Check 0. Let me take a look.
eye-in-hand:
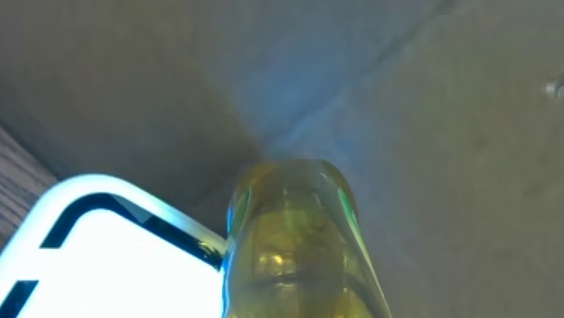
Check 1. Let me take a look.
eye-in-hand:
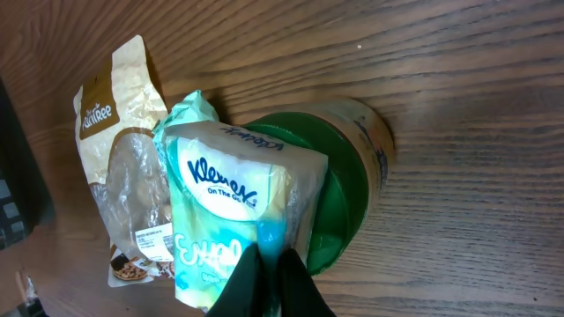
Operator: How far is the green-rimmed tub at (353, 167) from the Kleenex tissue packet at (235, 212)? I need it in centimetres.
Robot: 4.6
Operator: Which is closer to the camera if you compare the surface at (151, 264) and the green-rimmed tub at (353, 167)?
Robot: green-rimmed tub at (353, 167)
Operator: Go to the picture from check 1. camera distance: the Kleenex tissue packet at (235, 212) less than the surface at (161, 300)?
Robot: yes
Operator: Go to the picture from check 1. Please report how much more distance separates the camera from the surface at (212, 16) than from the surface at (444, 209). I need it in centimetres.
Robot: 4.4
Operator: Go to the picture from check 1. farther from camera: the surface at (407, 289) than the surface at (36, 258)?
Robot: no
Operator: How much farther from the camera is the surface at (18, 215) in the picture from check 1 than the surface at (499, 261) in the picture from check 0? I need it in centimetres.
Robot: 23.2
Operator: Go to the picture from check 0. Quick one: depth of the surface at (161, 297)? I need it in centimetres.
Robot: 17.6
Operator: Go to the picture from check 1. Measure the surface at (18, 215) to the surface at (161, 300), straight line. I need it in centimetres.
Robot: 26.5
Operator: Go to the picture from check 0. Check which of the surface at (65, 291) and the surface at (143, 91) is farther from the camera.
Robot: surface at (143, 91)
